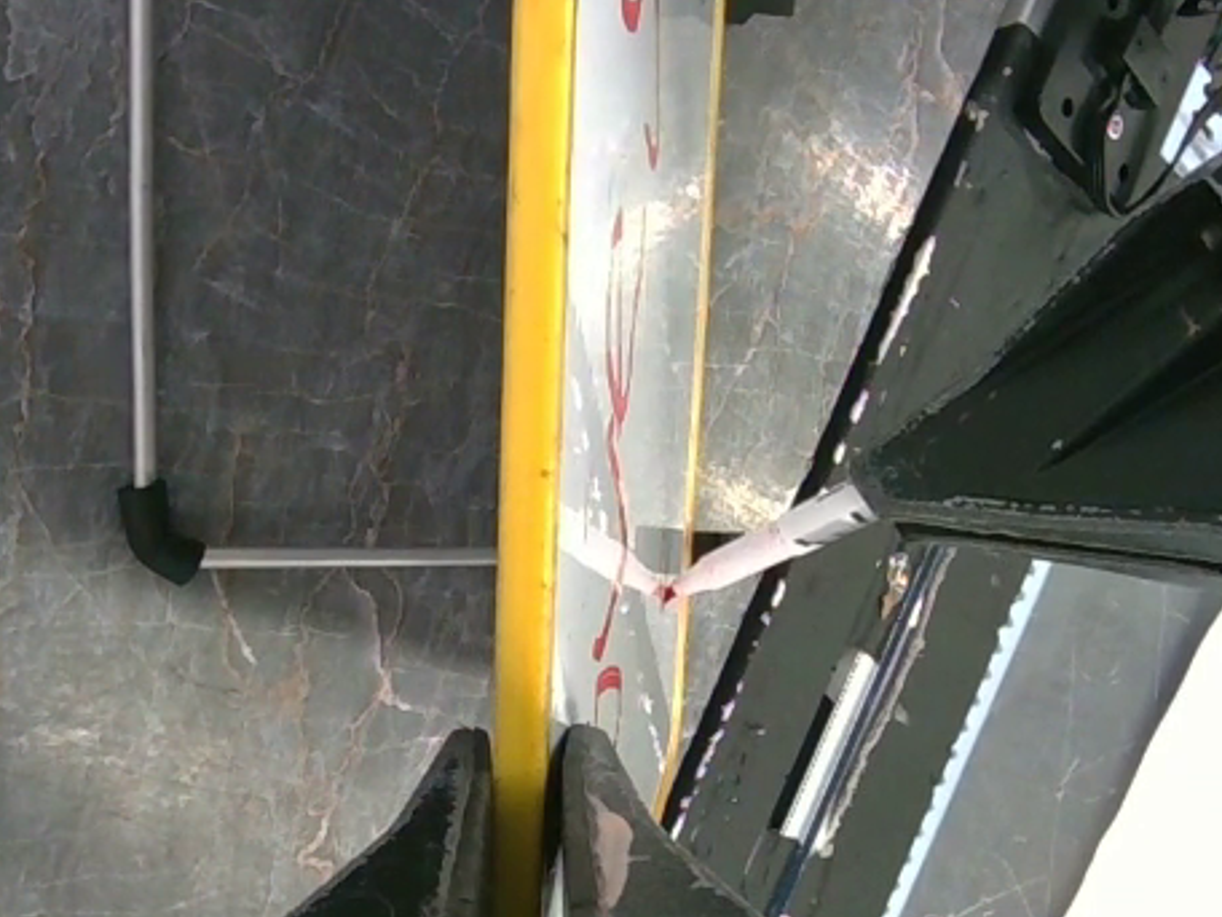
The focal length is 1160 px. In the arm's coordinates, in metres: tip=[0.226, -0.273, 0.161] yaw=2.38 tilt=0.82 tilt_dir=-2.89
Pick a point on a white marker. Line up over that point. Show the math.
White marker: at (818, 521)
Where the gripper would land: (223, 571)
Gap right in the image ≈ 0.099 m
Gap up in the image ≈ 0.015 m
Image right, in the arm's axes = (cos(yaw), sin(yaw)) = (cos(2.38), sin(2.38)) = (-0.724, 0.690)
Image up, in the arm's axes = (-sin(yaw), cos(yaw)) = (-0.690, -0.724)
Move = gap right × image right + gap up × image up = 0.099 × (-0.724, 0.690) + 0.015 × (-0.690, -0.724) = (-0.082, 0.057) m
Target = tip + move = (0.226, -0.273) + (-0.082, 0.057) = (0.144, -0.216) m
Distance to move = √((-0.082)² + 0.057²) = 0.100 m
Lined up to begin with (within 0.02 m)? 0.100 ≥ 0.02, so no
